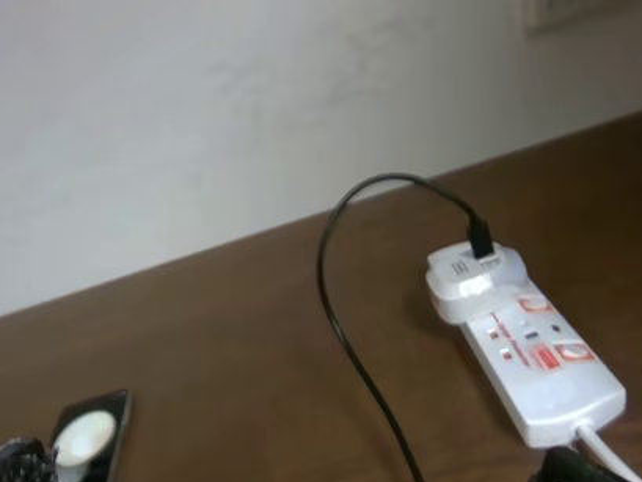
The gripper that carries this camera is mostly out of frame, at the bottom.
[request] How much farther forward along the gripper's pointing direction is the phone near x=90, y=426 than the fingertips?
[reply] Depth-wise, along the approach, the phone near x=90, y=426 lies in front of the fingers by 0.278 m.
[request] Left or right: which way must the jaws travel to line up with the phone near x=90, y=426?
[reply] In this image, the phone near x=90, y=426 sits on the gripper's left.
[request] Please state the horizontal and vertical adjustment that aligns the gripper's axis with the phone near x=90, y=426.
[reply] To line the gripper up with the phone near x=90, y=426 in its own frame, it should move 0.183 m left and 0.228 m down.
